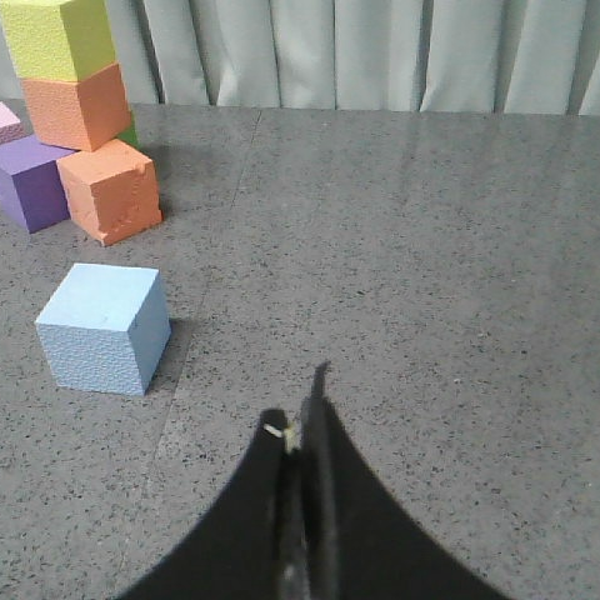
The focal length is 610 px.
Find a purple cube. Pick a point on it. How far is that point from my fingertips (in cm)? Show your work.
Where the fingertips would meet: at (303, 454), depth ≈ 11.7 cm
Purple cube: at (23, 171), depth ≈ 52.2 cm
Ahead = object depth - fingertip depth = 52.2 - 11.7 = 40.5 cm
Right of the fingertips ≈ -22.6 cm
Down from the fingertips ≈ -12.8 cm
Total distance = √(ahead² + right² + down²) = √(40.5² + (-22.6)² + (-12.8)²) = 48.1 cm
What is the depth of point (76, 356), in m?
0.390
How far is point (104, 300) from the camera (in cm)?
39.1
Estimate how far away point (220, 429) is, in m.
0.384
